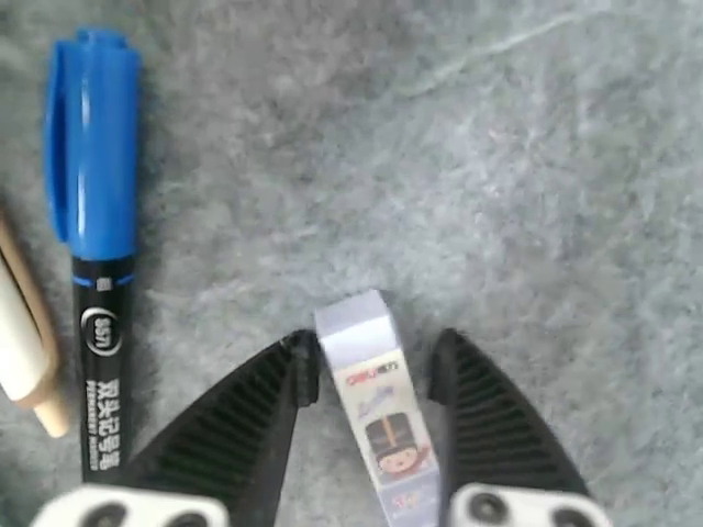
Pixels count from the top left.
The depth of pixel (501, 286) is 11.8 cm.
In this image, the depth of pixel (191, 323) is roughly 11.3 cm.
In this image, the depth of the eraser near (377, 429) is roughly 11.7 cm.
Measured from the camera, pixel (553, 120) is 10.7 cm away.
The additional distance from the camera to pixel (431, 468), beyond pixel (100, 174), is 3.0 cm.
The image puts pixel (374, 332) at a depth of 10.8 cm.
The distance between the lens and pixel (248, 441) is 9.2 cm.
